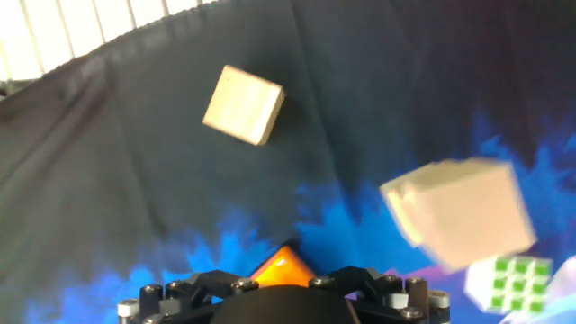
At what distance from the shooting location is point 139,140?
0.457 meters

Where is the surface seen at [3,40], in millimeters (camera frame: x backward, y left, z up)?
(-455, 322, 132)

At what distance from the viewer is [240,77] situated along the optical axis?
15.48 inches

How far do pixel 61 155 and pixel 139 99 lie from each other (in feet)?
0.357

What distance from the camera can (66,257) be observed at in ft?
1.531

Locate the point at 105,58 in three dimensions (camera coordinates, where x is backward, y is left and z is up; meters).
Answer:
(-0.454, 0.206, 0.110)

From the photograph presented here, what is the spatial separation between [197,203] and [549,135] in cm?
39.1

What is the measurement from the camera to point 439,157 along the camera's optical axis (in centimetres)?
44.5

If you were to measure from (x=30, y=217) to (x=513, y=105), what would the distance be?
1.809 ft

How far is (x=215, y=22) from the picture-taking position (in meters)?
0.449

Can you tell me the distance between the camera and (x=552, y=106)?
1.436 ft

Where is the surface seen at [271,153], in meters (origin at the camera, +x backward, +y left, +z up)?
(-0.453, 0.022, 0.005)

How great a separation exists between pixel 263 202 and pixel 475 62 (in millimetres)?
276

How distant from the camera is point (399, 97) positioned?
444 mm

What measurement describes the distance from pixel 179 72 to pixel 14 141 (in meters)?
0.204

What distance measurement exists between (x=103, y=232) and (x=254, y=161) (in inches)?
7.46

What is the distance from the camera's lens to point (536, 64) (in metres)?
0.436

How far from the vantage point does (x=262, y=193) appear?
17.93 inches
